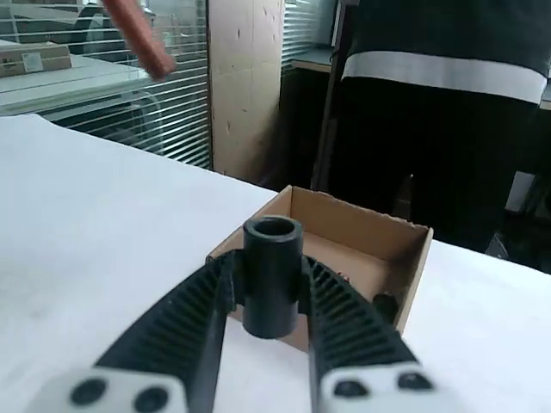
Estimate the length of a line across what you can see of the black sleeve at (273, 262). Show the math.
Actual size ≈ 4.2 cm
Edge pixels: (273, 216), (273, 338)
Size in the image = 338 - 216 = 122 px
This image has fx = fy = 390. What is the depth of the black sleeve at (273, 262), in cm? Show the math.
Distance = focal length × actual size / size in the image = 390 × 4.2 / 122 = 13.4 cm
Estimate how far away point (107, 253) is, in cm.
37.5
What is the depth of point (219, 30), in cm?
107.8
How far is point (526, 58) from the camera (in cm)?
63.7
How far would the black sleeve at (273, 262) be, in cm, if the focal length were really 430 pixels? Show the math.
Distance = focal length × actual size / size in the image = 430 × 4.2 / 122 = 14.8 cm
